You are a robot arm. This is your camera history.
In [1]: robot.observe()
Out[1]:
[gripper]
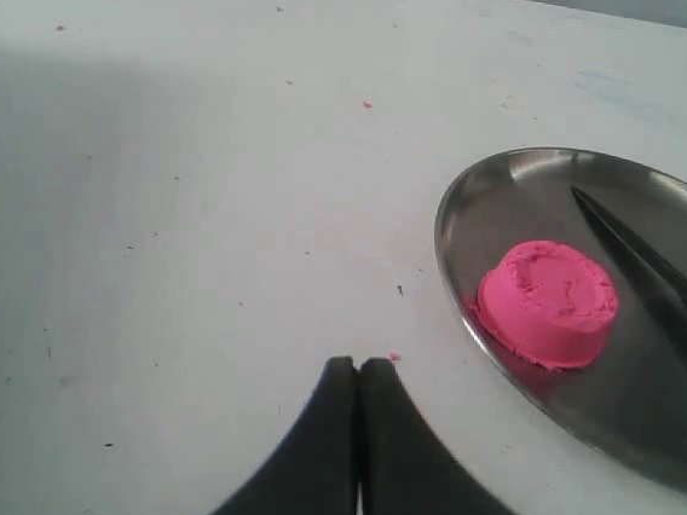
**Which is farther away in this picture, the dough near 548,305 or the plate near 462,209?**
the plate

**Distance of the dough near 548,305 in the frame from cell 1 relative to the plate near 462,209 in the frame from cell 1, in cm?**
10 cm

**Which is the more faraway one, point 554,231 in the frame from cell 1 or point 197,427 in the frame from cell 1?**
point 554,231 in the frame from cell 1

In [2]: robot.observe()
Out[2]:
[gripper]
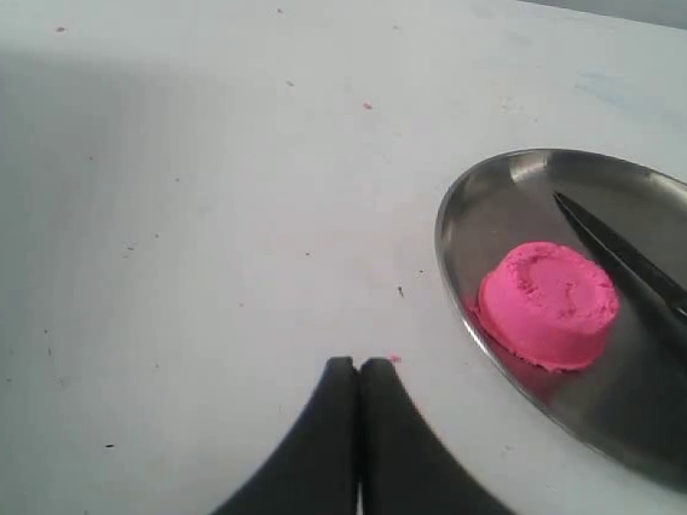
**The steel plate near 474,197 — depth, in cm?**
40 cm

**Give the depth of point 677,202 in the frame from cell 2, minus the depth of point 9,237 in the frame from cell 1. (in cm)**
14 cm

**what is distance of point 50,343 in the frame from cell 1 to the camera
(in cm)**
26 cm

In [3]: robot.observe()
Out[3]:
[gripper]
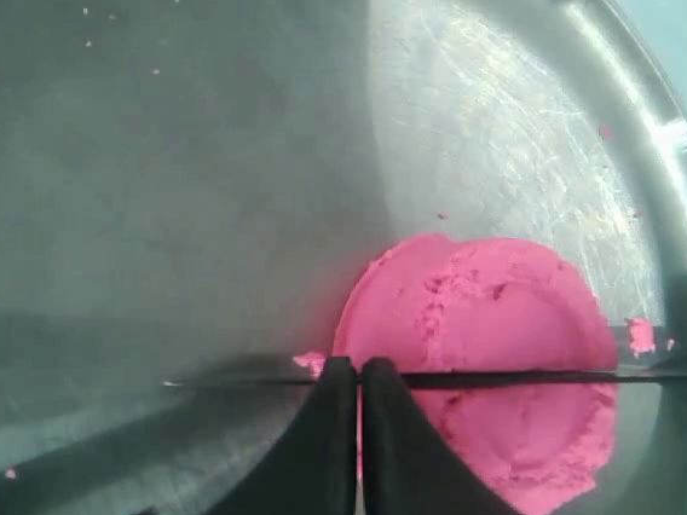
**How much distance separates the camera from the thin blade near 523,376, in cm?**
13 cm

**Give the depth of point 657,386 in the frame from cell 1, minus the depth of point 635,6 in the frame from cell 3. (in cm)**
8 cm

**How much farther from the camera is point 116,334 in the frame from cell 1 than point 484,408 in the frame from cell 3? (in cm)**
14 cm

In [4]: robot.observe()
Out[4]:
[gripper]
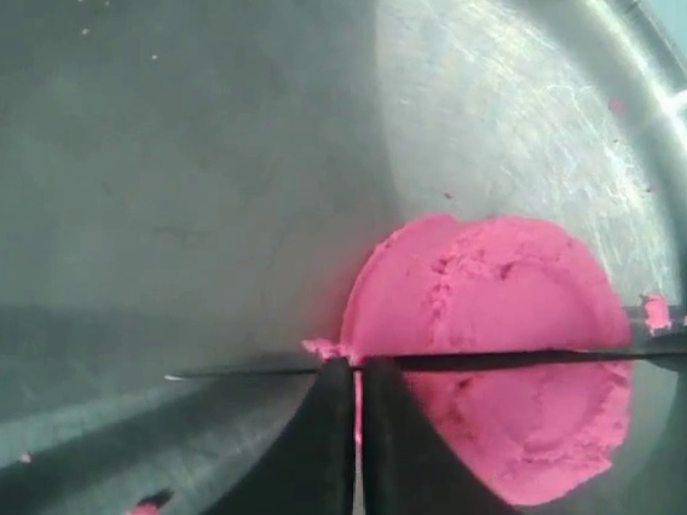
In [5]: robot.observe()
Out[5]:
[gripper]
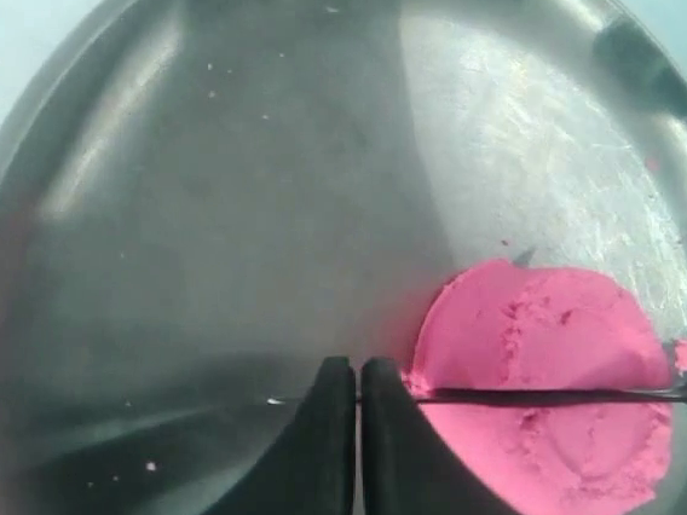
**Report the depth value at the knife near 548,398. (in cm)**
14 cm

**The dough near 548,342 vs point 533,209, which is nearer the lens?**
the dough near 548,342

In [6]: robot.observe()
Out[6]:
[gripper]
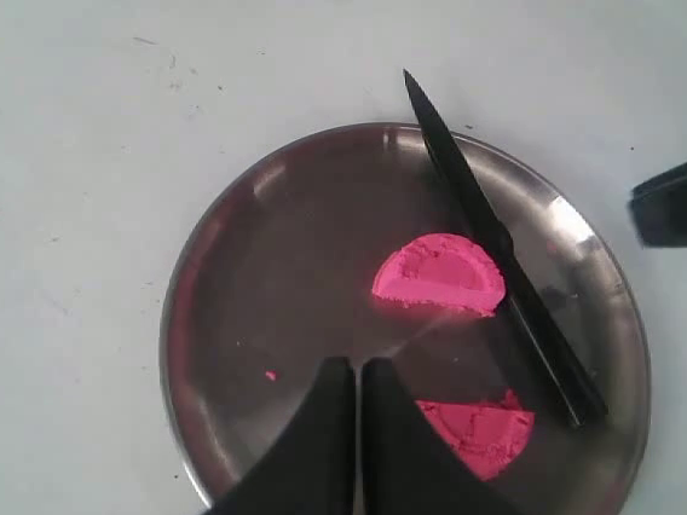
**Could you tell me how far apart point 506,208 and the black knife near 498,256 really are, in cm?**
5 cm

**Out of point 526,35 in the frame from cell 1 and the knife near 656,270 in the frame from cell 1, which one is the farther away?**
point 526,35 in the frame from cell 1

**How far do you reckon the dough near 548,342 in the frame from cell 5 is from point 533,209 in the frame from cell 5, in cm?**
6 cm

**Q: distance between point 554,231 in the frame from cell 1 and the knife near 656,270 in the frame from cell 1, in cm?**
7 cm

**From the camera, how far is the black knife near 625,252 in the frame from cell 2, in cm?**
39 cm

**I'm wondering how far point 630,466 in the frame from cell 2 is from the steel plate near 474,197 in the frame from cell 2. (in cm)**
19 cm

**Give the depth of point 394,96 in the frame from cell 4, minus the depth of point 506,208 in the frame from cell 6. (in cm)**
-21 cm

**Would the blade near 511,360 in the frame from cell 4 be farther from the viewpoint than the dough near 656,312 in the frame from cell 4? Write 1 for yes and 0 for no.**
0

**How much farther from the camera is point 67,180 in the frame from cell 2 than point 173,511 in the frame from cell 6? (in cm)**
6 cm

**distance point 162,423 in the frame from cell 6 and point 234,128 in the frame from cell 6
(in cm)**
18 cm

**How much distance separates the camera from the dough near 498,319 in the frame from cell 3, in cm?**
13 cm

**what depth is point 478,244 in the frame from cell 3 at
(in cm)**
14 cm

